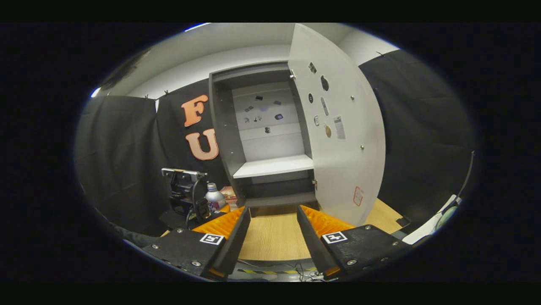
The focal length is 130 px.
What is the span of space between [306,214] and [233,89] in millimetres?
936

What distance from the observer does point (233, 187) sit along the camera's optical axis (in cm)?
58.6

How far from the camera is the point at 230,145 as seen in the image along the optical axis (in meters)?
0.625

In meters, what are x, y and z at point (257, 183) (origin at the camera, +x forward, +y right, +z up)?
(0.933, -0.097, -0.170)

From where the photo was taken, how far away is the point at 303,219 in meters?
0.115

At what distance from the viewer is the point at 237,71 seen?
45.3 centimetres

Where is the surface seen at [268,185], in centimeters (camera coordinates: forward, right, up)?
(86.3, -1.7, -17.7)

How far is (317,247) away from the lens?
64 mm

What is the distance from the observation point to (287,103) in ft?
2.520

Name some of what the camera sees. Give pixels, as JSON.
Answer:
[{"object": "open cabinet door", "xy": [342, 127]}]

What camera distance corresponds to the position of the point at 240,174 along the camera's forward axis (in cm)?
59.2

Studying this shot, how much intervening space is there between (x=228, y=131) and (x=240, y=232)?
0.615m

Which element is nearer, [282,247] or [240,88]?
[282,247]

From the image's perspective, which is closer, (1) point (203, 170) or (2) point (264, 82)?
(2) point (264, 82)

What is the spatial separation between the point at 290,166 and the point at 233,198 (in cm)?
42.0

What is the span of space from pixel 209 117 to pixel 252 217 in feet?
2.707

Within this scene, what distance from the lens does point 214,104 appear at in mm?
460
